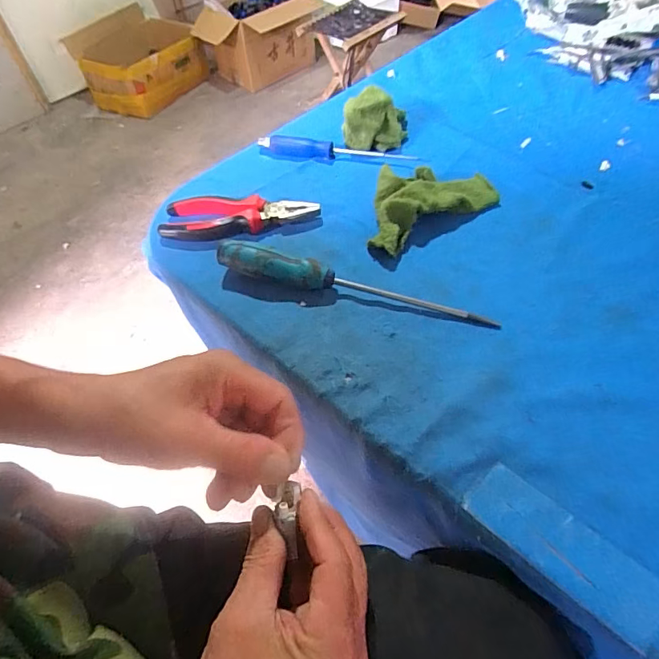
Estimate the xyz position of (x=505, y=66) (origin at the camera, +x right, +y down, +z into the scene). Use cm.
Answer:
(25.1, -37.5, 64.3)

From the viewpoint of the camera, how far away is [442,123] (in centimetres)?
56.9

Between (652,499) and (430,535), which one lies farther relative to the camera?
(430,535)

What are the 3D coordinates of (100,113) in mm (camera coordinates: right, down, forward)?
(-965, -911, 1900)

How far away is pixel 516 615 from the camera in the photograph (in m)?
0.27

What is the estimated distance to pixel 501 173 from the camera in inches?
19.52

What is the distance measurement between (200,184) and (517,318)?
37.7cm

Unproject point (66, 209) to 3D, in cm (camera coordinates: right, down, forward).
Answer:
(-88.8, -40.5, 152.4)

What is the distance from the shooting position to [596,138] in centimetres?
52.4

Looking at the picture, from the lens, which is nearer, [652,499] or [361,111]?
[652,499]

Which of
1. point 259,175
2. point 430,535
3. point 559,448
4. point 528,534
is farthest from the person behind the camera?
point 259,175

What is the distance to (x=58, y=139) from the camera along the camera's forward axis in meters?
1.75

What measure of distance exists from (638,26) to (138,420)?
2.378ft

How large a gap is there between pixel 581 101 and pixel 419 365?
0.46m

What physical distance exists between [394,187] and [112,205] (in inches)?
54.03

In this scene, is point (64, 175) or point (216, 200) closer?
point (216, 200)

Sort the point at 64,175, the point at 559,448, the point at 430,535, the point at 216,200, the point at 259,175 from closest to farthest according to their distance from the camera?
the point at 559,448 → the point at 430,535 → the point at 216,200 → the point at 259,175 → the point at 64,175

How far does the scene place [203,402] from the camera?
0.866 ft

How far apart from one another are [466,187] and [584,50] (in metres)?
0.35

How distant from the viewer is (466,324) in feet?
1.23

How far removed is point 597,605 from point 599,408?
0.428 feet

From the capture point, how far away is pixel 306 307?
0.40m

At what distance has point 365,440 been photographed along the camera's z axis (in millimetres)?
330
